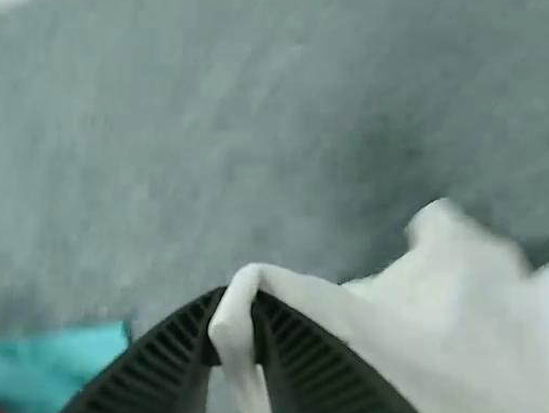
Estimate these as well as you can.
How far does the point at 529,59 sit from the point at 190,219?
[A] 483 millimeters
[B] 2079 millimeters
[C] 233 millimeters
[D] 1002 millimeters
[C] 233 millimeters
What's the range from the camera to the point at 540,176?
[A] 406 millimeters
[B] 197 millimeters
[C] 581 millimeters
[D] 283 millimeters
[D] 283 millimeters
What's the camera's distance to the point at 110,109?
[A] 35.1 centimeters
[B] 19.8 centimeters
[A] 35.1 centimeters
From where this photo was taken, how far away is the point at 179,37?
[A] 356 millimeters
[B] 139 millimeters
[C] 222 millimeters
[A] 356 millimeters
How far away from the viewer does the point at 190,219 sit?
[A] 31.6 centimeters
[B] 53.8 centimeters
[A] 31.6 centimeters
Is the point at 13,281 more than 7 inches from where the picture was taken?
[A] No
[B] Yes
[B] Yes
